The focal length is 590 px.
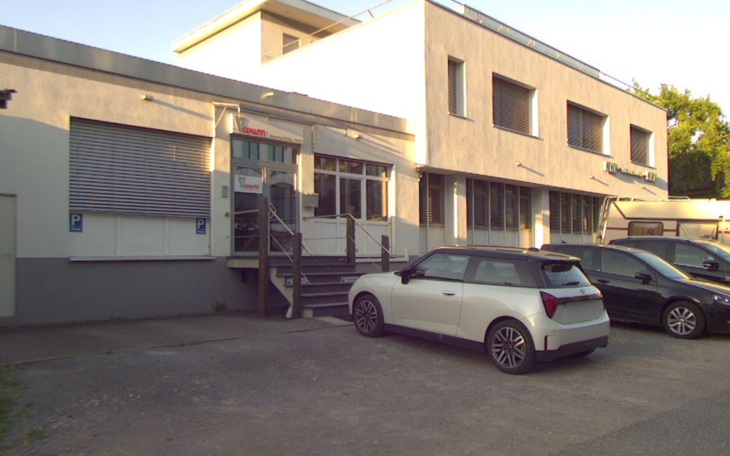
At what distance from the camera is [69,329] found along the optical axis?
921 centimetres

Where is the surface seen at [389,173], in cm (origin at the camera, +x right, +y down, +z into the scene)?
(69, -147, 1691)

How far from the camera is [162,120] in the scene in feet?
39.1

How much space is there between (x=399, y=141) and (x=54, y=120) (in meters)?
9.31

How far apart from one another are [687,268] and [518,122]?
11.1 metres

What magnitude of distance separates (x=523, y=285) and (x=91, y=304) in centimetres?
784

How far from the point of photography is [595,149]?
25081mm

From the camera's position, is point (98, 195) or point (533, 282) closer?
point (533, 282)

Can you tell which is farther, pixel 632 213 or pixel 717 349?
pixel 632 213

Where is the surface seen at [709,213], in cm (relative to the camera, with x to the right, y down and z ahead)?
(859, -34, 1516)

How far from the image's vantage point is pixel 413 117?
17533 millimetres

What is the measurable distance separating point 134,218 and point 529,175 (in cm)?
1424

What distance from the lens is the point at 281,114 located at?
44.7ft

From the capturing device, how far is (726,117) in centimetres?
4179

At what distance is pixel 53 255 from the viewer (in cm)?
1032

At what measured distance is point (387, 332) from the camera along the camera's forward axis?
9.15 m

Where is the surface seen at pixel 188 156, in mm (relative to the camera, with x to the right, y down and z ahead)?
(-3727, -1462, 12379)

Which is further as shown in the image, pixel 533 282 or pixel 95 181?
pixel 95 181

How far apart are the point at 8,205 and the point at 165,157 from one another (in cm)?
309

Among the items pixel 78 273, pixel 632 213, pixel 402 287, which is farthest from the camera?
pixel 632 213

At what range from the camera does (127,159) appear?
37.6ft

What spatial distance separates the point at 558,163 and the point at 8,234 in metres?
18.8

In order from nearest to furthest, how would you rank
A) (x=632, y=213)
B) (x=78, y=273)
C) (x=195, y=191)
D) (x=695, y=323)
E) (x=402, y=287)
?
(x=402, y=287) → (x=695, y=323) → (x=78, y=273) → (x=195, y=191) → (x=632, y=213)
